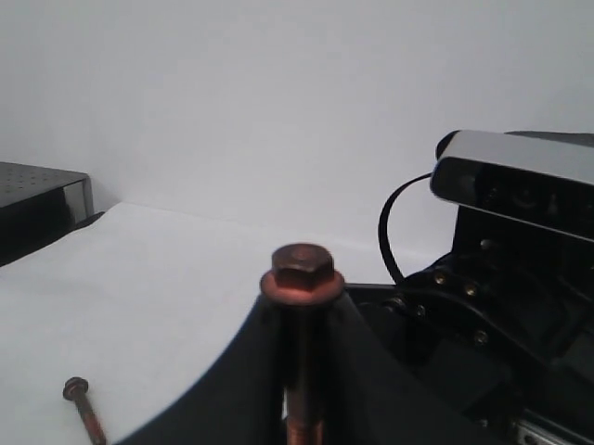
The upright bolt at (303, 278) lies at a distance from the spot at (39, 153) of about 0.87 m.
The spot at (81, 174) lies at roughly 0.79 m from the camera.
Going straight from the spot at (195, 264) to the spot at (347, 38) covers 0.35 m.
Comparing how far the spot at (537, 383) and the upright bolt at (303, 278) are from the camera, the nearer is the upright bolt at (303, 278).
